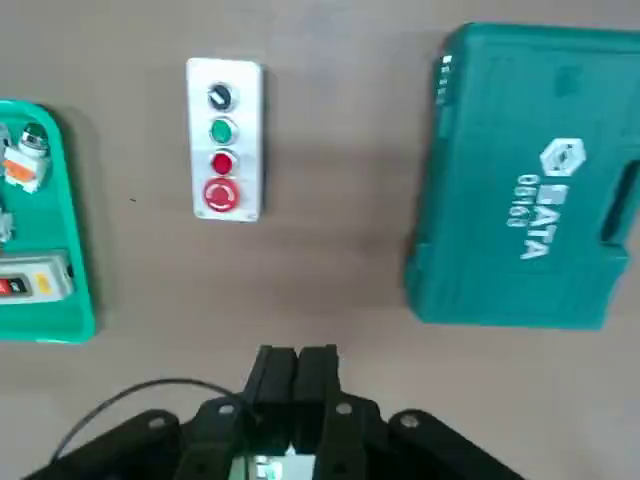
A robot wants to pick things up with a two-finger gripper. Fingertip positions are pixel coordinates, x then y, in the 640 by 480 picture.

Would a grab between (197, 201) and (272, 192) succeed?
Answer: No

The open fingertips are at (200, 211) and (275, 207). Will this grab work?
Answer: No

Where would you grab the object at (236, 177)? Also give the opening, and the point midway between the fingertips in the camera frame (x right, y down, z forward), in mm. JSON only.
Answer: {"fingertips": [[190, 163], [268, 155]], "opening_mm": 89, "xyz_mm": [-106, -96, 434]}

